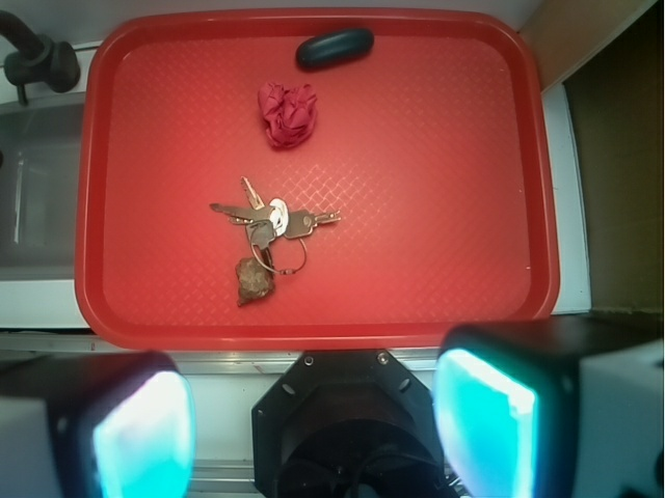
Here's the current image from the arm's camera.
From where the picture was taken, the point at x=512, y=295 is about 11.9 in away.
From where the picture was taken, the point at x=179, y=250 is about 12.0 in away.
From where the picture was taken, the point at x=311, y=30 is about 12.5 in away.
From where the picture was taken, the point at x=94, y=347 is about 12.0 in away.
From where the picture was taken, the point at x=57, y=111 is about 12.8 in away.
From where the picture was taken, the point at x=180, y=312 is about 11.8 in away.
